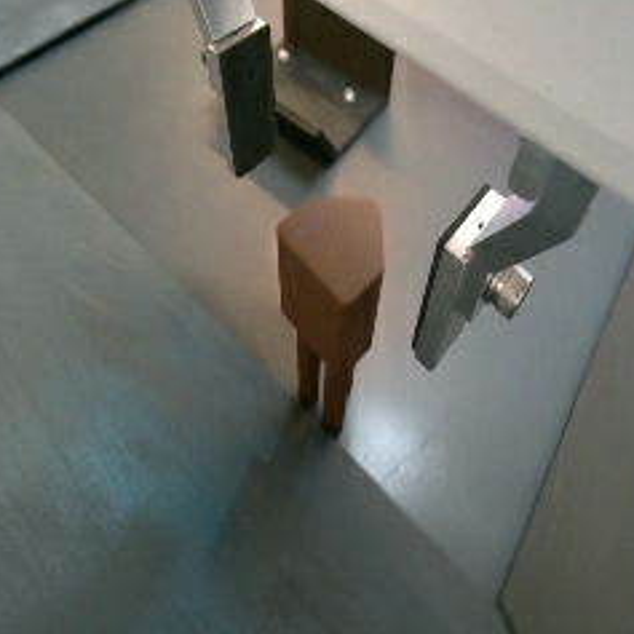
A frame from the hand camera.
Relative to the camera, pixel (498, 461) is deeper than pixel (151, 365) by 4.5 cm.
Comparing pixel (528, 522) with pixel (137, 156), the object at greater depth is pixel (137, 156).
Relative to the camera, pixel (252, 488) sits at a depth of 15.8 cm.
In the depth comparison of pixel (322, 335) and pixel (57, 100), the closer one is pixel (322, 335).
